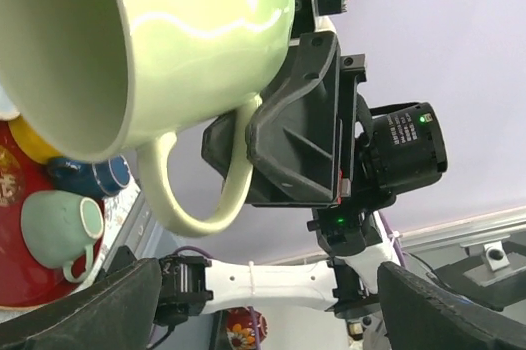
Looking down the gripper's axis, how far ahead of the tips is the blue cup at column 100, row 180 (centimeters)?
Approximately 26.8 cm.
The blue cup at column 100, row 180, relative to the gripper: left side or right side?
Left.
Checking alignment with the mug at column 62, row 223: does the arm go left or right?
Left.
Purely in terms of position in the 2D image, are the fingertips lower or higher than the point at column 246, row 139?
Lower.
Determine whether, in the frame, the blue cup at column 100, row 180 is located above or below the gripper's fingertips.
Above.
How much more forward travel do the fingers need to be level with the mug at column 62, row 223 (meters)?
Approximately 0.192 m.
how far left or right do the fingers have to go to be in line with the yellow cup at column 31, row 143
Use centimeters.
28.2 cm left.
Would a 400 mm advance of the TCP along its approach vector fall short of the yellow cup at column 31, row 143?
No.
